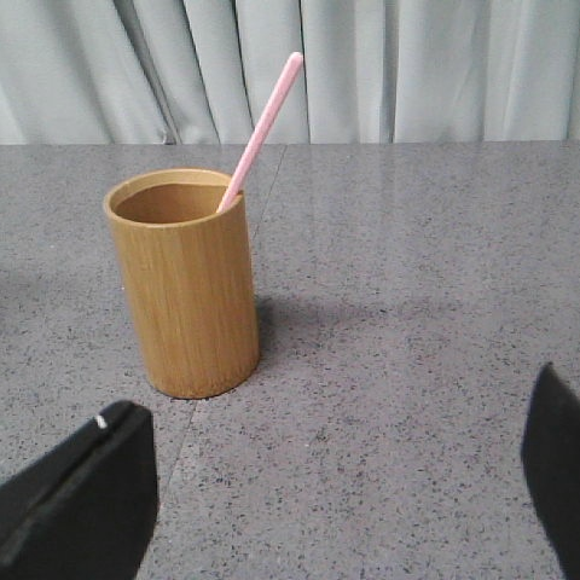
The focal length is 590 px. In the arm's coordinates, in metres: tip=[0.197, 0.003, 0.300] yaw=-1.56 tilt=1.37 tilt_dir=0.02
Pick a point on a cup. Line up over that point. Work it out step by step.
Cup: pixel (184, 253)
Spot straight below the gripper: below the picture
Error right in the picture ≈ -0.088 m
Error up in the picture ≈ 0.209 m
Picture right, in the arm's axes = (cos(yaw), sin(yaw)) = (cos(-1.56), sin(-1.56)) = (0.011, -1.000)
Picture up, in the arm's axes = (-sin(yaw), cos(yaw)) = (1.000, 0.011)
Move = error right * picture right + error up * picture up = -0.088 * (0.011, -1.000) + 0.209 * (1.000, 0.011) = (0.208, 0.090) m
Goal = tip + move = (0.197, 0.003) + (0.208, 0.090) = (0.405, 0.093) m
Distance to move = sqrt(0.208^2 + 0.090^2) = 0.227 m
Lined up before moving (within 0.02 m)? 0.227 >= 0.02, so no
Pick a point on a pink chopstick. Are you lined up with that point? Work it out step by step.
Pink chopstick: pixel (294, 63)
Spot straight below the gripper: below the picture
Error right in the picture ≈ -0.017 m
Error up in the picture ≈ 0.244 m
Picture right, in the arm's axes = (cos(yaw), sin(yaw)) = (cos(-1.56), sin(-1.56)) = (0.011, -1.000)
Picture up, in the arm's axes = (-sin(yaw), cos(yaw)) = (1.000, 0.011)
Move = error right * picture right + error up * picture up = -0.017 * (0.011, -1.000) + 0.244 * (1.000, 0.011) = (0.244, 0.020) m
Goal = tip + move = (0.197, 0.003) + (0.244, 0.020) = (0.441, 0.023) m
Distance to move = sqrt(0.244^2 + 0.020^2) = 0.245 m
Lined up (within 0.02 m)? 0.245 >= 0.02, so no
